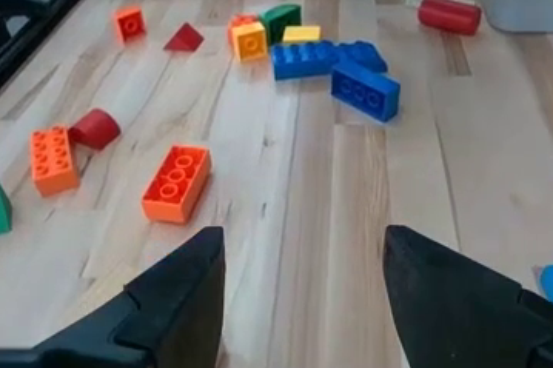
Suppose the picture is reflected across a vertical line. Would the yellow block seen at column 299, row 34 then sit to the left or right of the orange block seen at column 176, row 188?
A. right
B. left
B. left

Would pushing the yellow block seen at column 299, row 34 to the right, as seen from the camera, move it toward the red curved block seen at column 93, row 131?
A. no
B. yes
A. no

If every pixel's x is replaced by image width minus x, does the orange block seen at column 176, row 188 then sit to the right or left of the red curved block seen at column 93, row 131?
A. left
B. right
A. left

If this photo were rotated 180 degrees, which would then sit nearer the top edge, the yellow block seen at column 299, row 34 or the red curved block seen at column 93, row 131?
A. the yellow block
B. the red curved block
B. the red curved block

